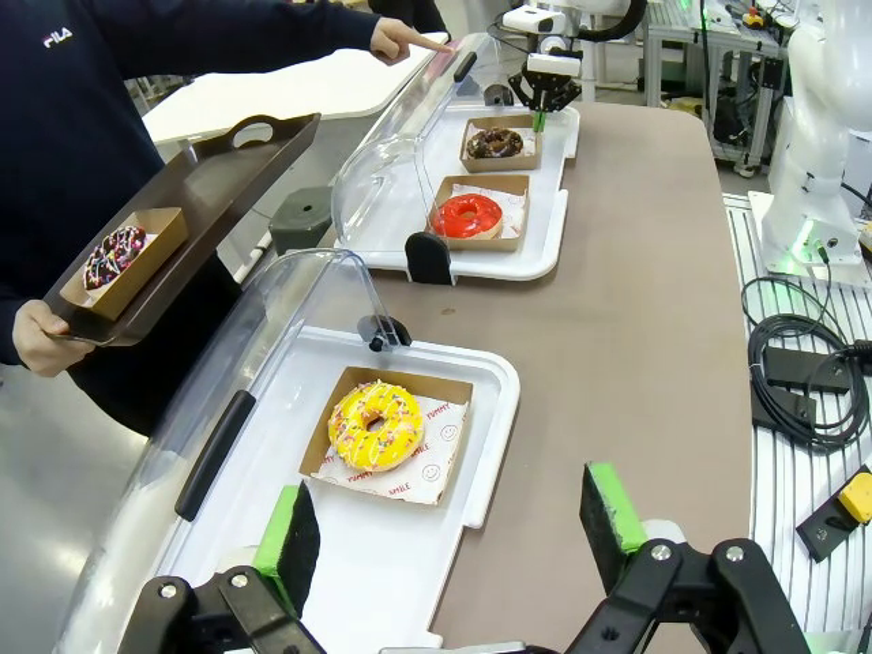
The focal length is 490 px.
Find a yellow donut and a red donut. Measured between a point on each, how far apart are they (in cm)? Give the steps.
Yellow donut: pixel (376, 450), depth ~ 44.9 cm
Red donut: pixel (468, 217), depth ~ 64.7 cm
Difference across the image ~ 28.2 cm
Depth difference = 64.7 - 44.9 = 19.8 cm
Total distance = sqrt(difference across the image**2 + depth difference**2) = sqrt(28.2**2 + 19.8**2) = 34.5 cm
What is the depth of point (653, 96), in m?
2.013
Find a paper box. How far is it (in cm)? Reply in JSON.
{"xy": [418, 480], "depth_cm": 45.1}
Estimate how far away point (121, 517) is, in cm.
28.5
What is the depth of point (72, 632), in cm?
23.2
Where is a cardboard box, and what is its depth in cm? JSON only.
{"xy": [138, 278], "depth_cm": 41.4}
